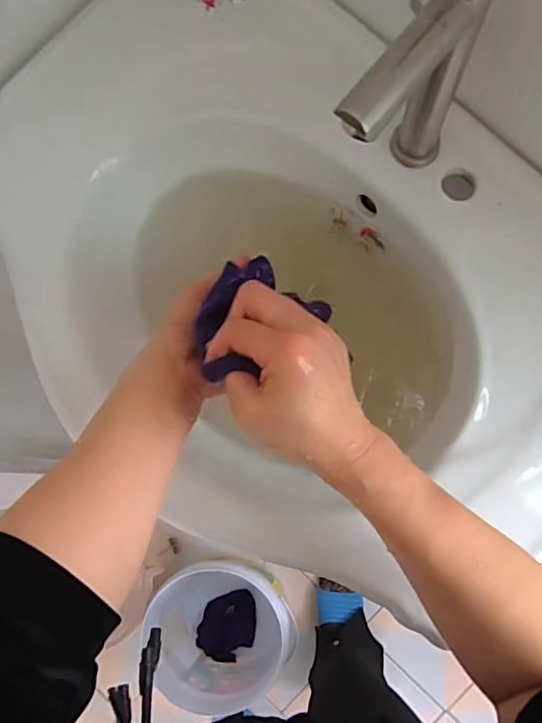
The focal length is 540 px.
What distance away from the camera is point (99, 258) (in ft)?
1.655

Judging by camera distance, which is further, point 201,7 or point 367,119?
point 201,7

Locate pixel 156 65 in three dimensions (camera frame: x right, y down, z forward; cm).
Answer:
(-10.0, -26.1, 53.4)

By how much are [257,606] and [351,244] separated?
86.6 cm

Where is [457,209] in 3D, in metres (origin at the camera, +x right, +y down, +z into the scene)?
(0.157, -0.124, 0.464)

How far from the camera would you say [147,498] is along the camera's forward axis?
32.5 centimetres

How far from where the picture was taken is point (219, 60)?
1.759 ft

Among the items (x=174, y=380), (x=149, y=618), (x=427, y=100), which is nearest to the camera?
(x=174, y=380)

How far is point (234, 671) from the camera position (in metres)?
1.027

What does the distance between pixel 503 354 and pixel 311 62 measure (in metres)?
0.314

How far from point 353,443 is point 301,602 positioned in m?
0.924

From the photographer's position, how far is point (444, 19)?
0.329m

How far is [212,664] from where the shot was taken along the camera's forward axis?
3.390 ft

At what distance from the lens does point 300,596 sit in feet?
3.607

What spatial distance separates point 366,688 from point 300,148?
63.0 cm

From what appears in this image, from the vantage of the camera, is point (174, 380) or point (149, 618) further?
point (149, 618)

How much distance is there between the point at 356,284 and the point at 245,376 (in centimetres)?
22.9

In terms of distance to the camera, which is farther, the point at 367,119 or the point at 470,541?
the point at 367,119

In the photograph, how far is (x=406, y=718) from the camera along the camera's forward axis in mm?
573

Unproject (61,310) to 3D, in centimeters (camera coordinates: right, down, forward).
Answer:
(-17.7, -4.0, 48.1)

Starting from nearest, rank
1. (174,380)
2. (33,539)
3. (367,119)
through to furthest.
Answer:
(33,539), (367,119), (174,380)

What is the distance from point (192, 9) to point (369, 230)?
0.248 m

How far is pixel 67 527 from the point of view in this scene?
285 mm
